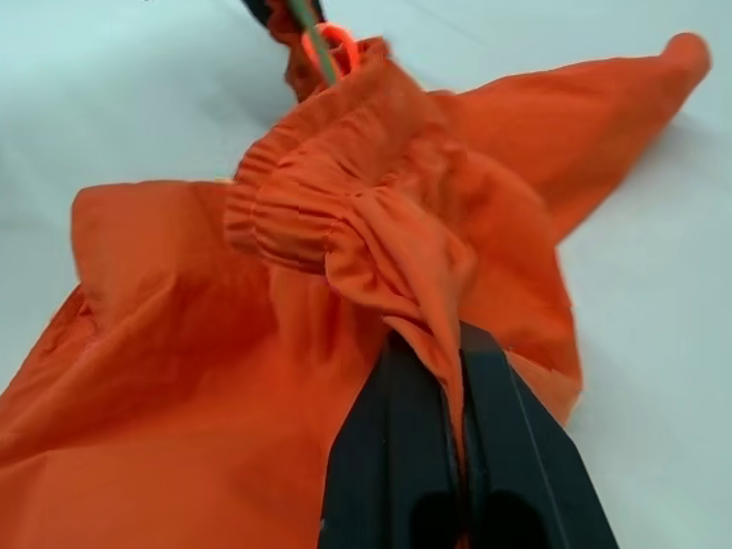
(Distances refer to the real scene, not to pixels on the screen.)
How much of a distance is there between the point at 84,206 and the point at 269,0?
130mm

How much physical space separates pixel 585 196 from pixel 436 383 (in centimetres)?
22.2

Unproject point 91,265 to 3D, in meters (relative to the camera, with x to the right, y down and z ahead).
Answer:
(-0.096, -0.003, 0.182)

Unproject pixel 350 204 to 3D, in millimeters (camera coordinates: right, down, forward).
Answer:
(-3, -12, 94)

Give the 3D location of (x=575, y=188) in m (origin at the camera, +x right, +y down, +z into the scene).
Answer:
(0.102, -0.041, 0.249)

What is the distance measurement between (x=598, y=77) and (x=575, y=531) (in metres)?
0.255

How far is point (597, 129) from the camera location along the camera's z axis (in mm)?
242

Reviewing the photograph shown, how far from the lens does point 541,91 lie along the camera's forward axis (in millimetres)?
264

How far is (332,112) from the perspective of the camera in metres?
0.118

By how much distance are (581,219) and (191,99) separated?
25.3cm

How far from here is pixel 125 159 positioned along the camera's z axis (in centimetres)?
30.7

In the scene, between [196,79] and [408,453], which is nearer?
[408,453]

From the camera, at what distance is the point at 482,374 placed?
68 mm

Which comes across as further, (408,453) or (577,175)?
(577,175)

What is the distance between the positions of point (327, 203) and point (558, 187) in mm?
180

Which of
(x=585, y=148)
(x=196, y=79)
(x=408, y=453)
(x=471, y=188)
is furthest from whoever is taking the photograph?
(x=196, y=79)

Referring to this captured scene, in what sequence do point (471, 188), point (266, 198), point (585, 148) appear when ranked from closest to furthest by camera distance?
point (266, 198) → point (471, 188) → point (585, 148)

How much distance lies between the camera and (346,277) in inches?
3.25

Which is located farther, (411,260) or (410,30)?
(410,30)

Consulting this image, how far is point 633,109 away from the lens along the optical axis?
24.9 cm

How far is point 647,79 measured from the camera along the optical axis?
25.2 cm

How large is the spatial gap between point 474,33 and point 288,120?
0.327 meters

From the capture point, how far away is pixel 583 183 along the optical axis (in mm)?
251
